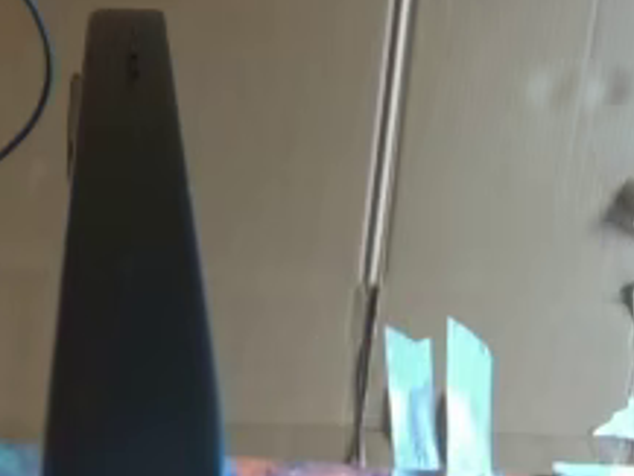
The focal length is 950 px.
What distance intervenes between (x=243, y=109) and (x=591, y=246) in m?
0.395

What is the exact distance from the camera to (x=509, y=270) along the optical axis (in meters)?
1.064

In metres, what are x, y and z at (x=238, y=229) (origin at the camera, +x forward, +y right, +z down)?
(1.009, -0.086, -0.009)

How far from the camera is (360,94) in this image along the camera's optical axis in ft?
3.233

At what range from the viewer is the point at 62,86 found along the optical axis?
3.093 ft

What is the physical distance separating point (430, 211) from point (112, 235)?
3.132ft

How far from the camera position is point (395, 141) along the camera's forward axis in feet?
3.298

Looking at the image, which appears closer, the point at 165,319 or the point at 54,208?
the point at 165,319

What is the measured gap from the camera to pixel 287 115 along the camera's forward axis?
38.61 inches

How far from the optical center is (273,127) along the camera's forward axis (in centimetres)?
98.3

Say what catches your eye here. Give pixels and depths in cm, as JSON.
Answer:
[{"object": "phone", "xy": [132, 270], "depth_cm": 8.4}, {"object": "cardboard wall", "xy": [357, 124], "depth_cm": 99.4}]

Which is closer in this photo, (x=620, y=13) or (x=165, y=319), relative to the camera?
(x=165, y=319)

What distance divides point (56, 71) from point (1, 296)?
0.829 feet

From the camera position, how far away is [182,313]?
0.261ft

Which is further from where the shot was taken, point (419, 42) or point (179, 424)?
point (419, 42)

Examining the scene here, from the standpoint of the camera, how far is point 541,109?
101.5 centimetres

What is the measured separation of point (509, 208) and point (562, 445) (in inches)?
11.37

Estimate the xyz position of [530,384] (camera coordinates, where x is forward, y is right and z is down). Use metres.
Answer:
(1.109, 0.226, 0.160)
